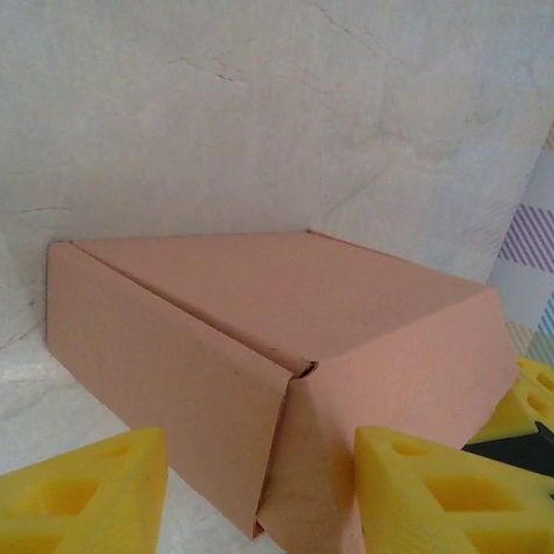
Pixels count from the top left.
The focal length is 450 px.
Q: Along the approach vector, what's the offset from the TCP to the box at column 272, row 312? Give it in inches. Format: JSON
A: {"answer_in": 1.3}
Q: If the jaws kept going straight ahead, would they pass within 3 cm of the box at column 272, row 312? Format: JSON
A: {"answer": true}
